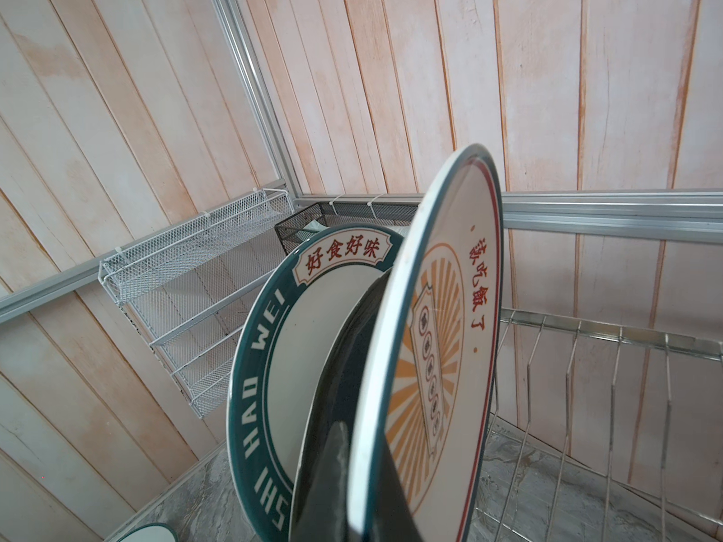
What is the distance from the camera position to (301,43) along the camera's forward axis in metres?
0.514

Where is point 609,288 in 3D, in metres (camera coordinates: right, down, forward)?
(0.277, 0.018, 0.347)

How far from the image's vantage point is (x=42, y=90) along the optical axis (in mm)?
462

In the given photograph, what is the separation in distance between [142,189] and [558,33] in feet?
2.159

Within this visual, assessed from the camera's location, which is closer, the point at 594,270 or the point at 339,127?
the point at 594,270

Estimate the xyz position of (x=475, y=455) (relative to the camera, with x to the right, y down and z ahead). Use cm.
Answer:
(6.8, 10.3, 18.5)

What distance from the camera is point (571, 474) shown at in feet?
1.465

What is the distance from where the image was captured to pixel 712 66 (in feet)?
0.754

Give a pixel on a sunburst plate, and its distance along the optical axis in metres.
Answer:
(448, 329), 0.141 metres

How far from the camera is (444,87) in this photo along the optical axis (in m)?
0.379

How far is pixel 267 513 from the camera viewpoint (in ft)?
0.493

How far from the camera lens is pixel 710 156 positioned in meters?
0.250

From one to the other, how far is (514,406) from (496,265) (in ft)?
1.486

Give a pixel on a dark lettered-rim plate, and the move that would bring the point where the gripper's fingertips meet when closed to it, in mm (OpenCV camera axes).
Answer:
(260,375), offset (-50, 3, 65)

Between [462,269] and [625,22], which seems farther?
[625,22]

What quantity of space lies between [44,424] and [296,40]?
77.6 cm

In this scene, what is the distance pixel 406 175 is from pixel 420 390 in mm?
411

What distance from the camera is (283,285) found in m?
0.172

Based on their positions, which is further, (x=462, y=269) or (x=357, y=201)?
(x=357, y=201)
